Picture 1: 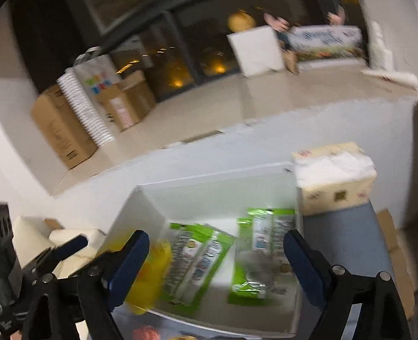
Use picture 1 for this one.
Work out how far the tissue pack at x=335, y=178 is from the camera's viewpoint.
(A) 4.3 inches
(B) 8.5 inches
(B)
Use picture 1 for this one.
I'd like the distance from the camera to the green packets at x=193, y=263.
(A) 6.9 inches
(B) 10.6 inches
(B)
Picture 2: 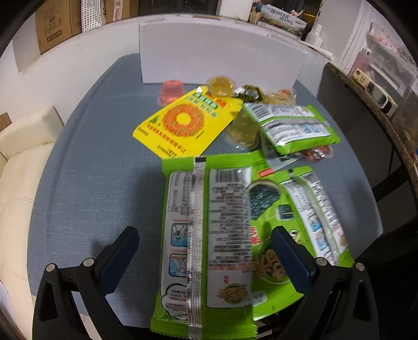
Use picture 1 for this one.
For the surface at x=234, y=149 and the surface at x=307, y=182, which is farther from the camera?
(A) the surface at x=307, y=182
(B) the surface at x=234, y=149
(B)
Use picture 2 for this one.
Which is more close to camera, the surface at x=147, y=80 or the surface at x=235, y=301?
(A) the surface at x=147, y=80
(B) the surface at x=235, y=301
(B)
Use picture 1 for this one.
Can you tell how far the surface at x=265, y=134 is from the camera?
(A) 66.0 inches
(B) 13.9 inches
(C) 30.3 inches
(B)
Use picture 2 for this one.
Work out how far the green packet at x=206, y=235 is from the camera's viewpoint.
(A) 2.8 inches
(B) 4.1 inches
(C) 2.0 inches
(B)
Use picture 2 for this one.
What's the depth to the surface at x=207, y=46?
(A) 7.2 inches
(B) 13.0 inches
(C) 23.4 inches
(A)
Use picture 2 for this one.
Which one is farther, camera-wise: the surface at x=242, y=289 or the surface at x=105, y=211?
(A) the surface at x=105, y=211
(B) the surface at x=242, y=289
(A)
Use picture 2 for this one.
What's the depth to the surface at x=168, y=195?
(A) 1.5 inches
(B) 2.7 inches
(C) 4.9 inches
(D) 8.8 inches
(C)
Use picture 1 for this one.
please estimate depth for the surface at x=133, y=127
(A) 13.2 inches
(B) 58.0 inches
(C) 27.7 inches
(C)
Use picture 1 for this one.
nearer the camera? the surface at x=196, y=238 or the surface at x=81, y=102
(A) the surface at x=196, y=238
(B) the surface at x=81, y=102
(A)
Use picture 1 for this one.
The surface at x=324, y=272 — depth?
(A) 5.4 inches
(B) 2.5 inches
(B)
